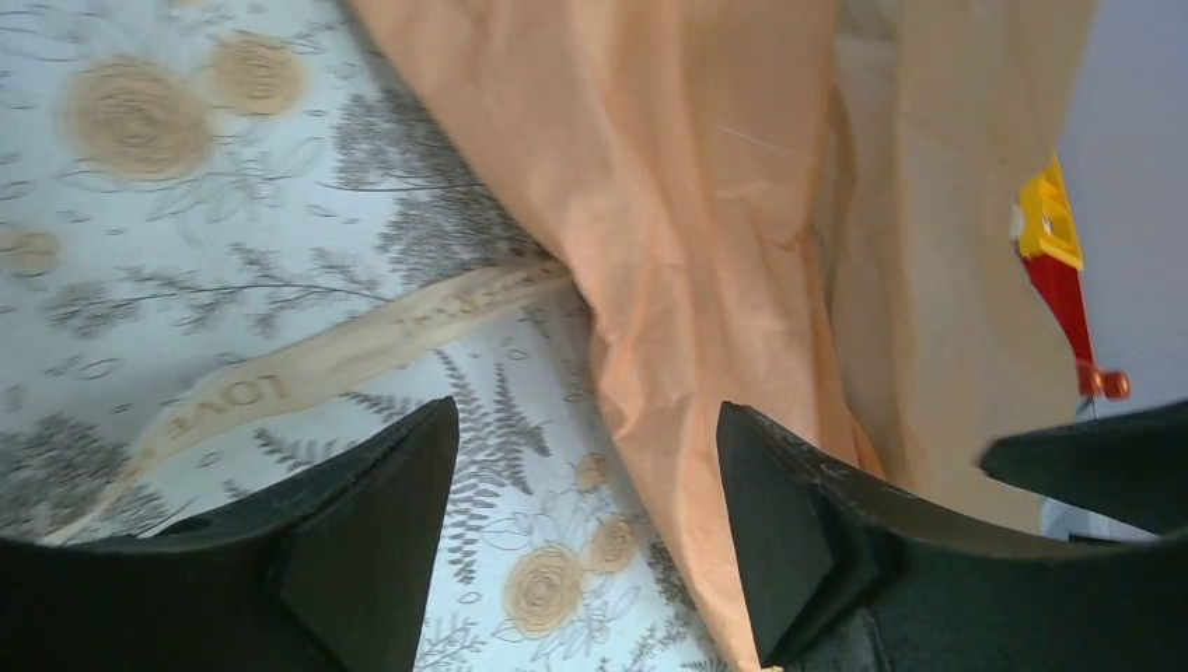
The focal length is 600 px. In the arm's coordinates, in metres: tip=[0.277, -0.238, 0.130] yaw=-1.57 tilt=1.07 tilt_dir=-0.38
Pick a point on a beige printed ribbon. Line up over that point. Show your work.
Beige printed ribbon: at (286, 381)
Going straight down, the gripper lands at: (429, 406)
Error right in the picture ≈ -0.053 m
Error up in the picture ≈ 0.010 m
Picture right, in the arm's axes = (cos(yaw), sin(yaw)) = (cos(-1.57), sin(-1.57)) = (0.001, -1.000)
Picture up, in the arm's axes = (-sin(yaw), cos(yaw)) = (1.000, 0.001)
Move = error right × picture right + error up × picture up = -0.053 × (0.001, -1.000) + 0.010 × (1.000, 0.001) = (0.010, 0.053) m
New position = tip + move = (0.277, -0.238) + (0.010, 0.053) = (0.287, -0.185) m
Length of the move = √(0.010² + 0.053²) = 0.054 m
Lined up already (within 0.02 m)? 0.054 ≥ 0.02, so no
